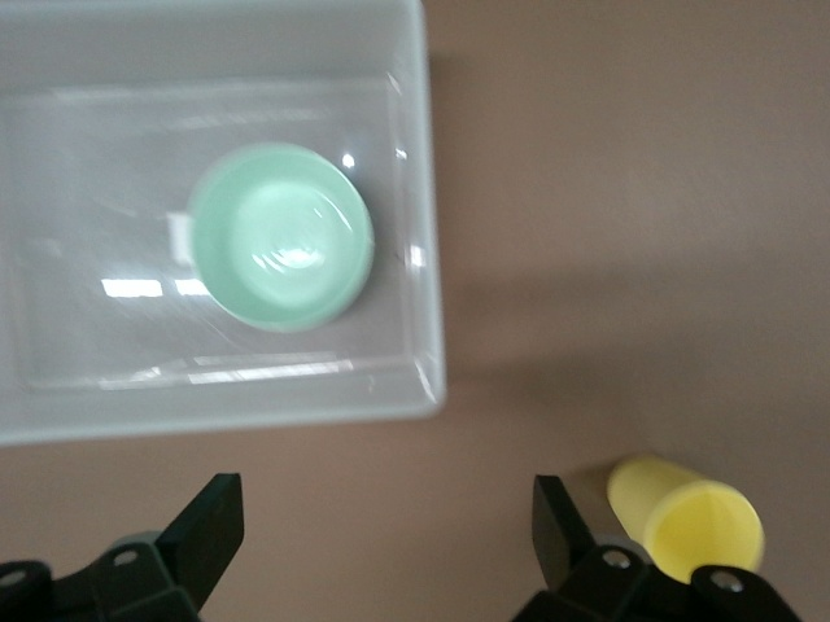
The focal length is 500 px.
**If the gripper is at the image centre, which way, right or left, must it move in the image to get away from the cup?**
left

**Hit the cup sideways toward the nearest side edge of the frame. Which way is that, right or left?**
right

